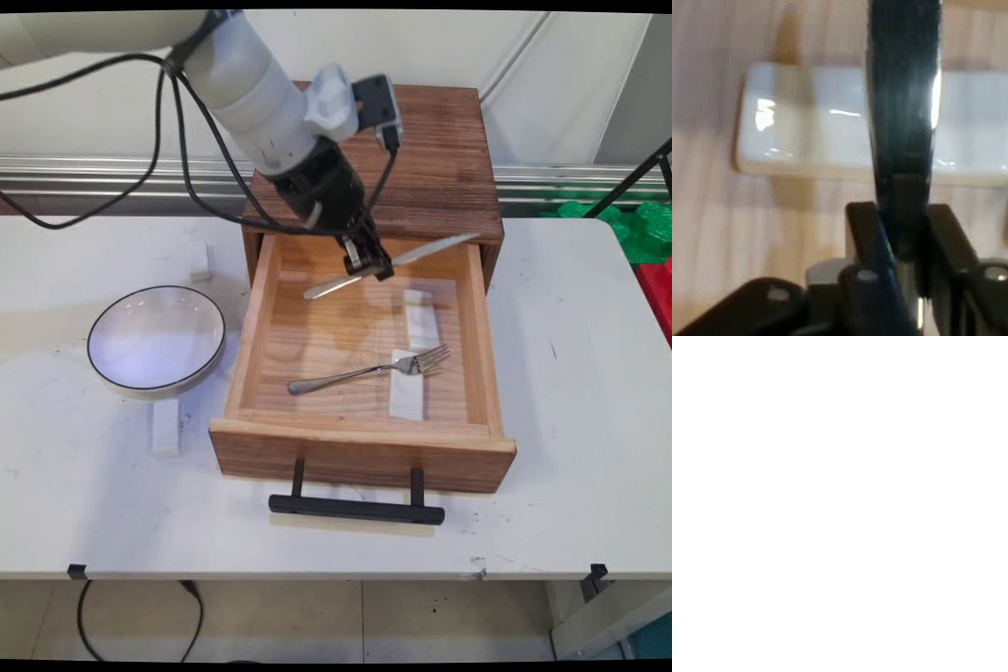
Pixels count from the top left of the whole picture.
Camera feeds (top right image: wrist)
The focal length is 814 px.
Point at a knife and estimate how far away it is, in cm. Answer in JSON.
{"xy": [904, 42], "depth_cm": 14.5}
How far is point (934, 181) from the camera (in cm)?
31.4
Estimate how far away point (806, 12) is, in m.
0.348
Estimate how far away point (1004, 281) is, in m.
0.137
